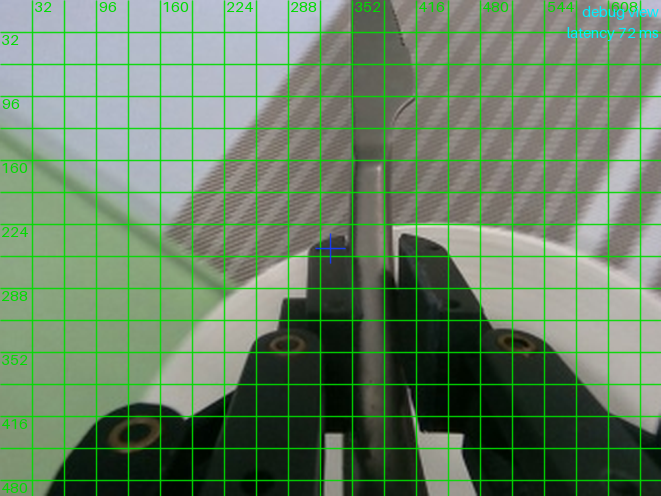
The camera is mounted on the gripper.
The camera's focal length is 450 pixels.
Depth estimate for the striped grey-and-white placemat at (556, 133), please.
20 centimetres.

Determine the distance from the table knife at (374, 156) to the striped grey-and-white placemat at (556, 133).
10 centimetres.

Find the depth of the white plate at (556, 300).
15 centimetres.

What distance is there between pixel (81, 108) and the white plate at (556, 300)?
24 centimetres.

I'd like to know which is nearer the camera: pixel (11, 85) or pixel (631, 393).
Pixel (631, 393).

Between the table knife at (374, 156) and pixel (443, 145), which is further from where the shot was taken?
Pixel (443, 145).

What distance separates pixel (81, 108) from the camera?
24 centimetres.

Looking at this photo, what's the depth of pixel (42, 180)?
22 centimetres.

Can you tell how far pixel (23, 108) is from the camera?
24 centimetres.

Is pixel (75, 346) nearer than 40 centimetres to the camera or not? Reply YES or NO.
YES.

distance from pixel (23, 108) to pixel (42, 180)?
5 centimetres.

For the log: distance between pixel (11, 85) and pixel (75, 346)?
16 centimetres.

